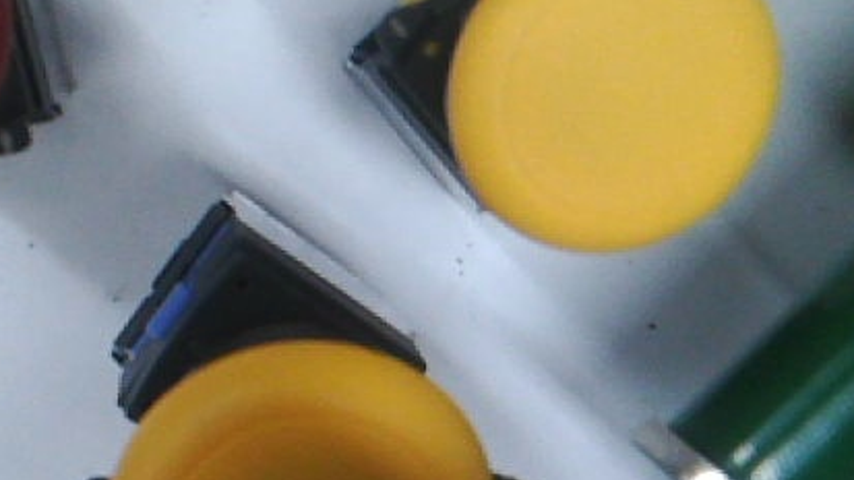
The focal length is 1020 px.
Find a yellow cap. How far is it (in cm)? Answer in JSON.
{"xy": [617, 65], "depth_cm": 11.7}
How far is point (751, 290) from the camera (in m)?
0.209
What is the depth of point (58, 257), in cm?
19.2
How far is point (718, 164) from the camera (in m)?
0.122
